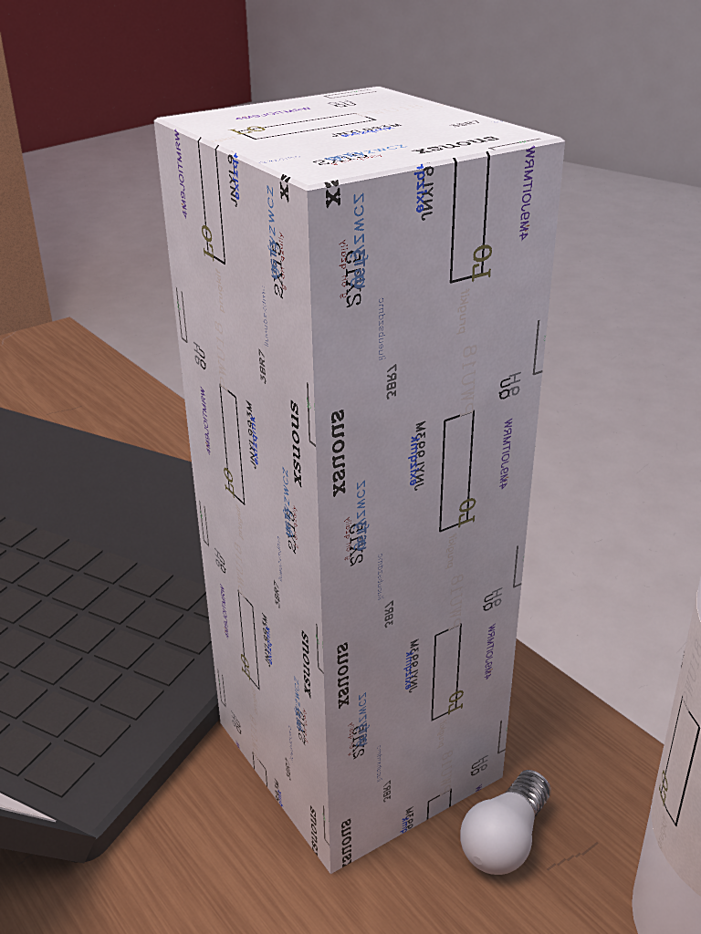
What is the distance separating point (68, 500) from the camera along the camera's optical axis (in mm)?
471

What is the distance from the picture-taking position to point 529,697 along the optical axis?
0.374m

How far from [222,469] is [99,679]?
0.125 metres

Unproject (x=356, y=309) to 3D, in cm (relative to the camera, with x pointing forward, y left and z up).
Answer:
(21.8, -0.1, 3.4)

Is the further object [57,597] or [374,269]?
[57,597]

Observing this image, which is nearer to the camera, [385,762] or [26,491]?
[385,762]

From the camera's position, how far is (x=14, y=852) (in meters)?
0.319

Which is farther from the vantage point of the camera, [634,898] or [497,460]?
[634,898]

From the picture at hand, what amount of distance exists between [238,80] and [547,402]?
303.2cm

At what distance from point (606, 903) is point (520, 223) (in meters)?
0.204

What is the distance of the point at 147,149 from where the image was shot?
382.2cm

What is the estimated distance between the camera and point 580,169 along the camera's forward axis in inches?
138.12

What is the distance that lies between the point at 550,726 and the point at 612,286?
7.677 ft

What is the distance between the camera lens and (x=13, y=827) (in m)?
0.272

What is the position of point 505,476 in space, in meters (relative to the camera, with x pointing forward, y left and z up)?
(0.271, -0.042, -0.003)

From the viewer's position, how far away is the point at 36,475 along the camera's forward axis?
49.1 centimetres

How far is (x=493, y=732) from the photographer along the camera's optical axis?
0.325 m
